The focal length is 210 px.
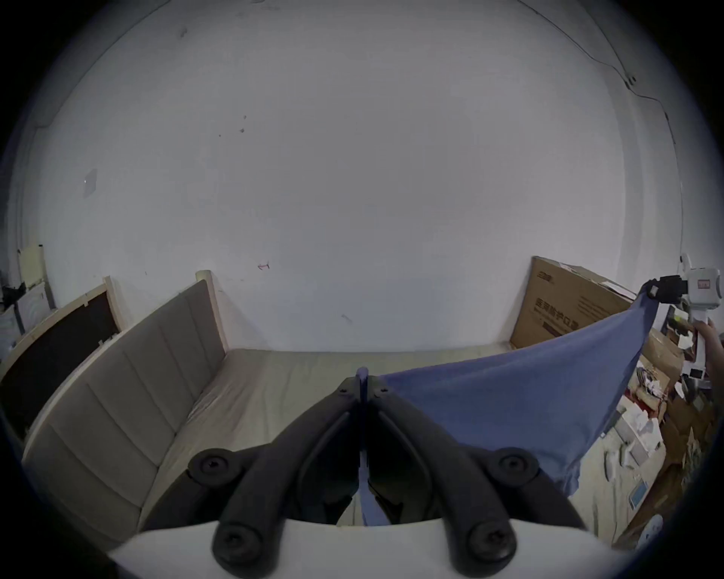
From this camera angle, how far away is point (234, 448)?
0.43 metres

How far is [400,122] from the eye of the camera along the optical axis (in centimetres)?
62.6

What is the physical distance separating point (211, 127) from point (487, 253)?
1.28 m

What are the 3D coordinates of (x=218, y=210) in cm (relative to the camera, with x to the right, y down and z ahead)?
(-55.9, -31.3, 67.8)

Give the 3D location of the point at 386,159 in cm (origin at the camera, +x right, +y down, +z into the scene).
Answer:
(8.8, -47.3, 67.8)

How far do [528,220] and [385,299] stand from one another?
80.2 cm

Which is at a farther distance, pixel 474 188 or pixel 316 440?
pixel 474 188

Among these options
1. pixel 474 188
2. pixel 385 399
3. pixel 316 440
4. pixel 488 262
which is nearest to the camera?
pixel 316 440

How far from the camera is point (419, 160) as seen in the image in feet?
2.25

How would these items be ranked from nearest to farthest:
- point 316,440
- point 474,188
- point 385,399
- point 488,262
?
point 316,440 < point 385,399 < point 474,188 < point 488,262

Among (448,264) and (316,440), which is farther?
(448,264)

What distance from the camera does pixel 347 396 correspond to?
9.0cm

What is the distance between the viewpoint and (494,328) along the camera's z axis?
994 mm

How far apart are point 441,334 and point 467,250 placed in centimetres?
40.6

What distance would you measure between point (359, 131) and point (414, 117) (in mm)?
219

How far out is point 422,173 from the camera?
70.5cm

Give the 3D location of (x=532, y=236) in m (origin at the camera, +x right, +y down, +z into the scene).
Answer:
(0.847, -0.269, 0.826)

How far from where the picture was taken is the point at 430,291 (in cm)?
87.9

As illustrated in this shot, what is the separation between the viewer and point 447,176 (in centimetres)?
71.4

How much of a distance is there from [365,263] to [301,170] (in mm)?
424

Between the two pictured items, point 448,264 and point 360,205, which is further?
point 448,264

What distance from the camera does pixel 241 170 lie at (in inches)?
25.06

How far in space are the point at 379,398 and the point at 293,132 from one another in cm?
84.7
